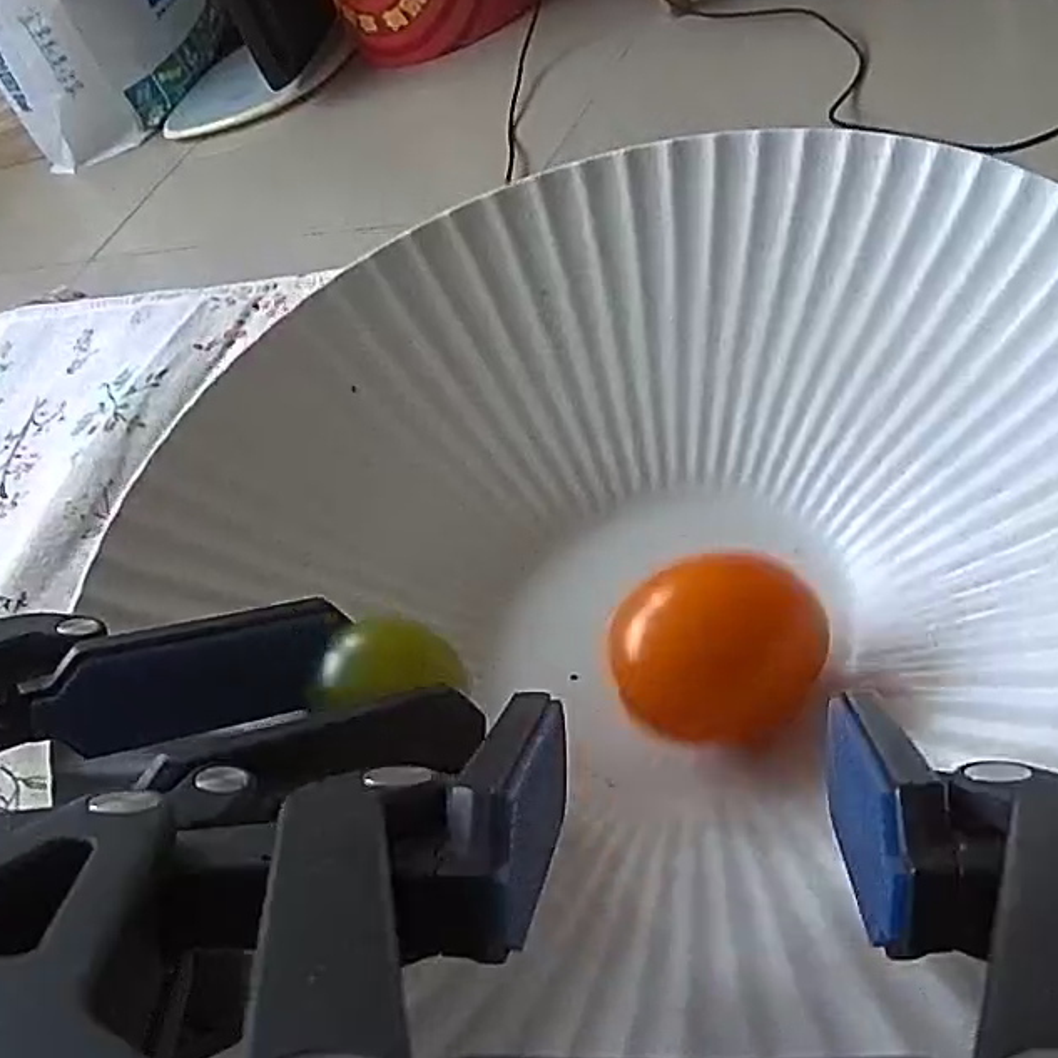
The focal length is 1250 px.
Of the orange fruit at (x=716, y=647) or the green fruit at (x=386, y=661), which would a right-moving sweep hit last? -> The orange fruit
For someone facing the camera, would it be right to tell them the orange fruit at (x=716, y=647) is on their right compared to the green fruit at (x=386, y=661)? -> No
